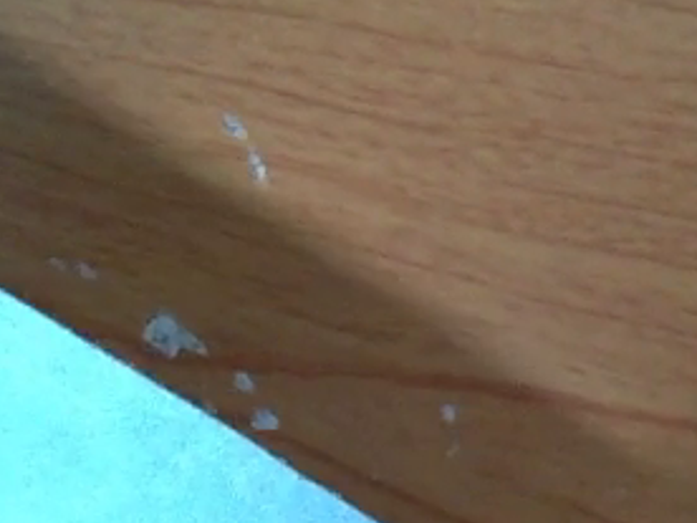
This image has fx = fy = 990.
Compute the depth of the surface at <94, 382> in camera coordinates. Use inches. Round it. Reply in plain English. The estimated depth of the surface at <94, 382> from the camera is 5 in.
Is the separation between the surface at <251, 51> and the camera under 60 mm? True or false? false
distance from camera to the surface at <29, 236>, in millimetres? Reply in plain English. Seen from the camera, the surface at <29, 236> lies at a depth of 140 mm.
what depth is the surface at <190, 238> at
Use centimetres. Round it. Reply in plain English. The surface at <190, 238> appears at a camera distance of 13 cm.
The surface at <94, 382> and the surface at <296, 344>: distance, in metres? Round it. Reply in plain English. The distance from the surface at <94, 382> to the surface at <296, 344> is 0.02 m.
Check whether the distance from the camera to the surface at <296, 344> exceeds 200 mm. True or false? false
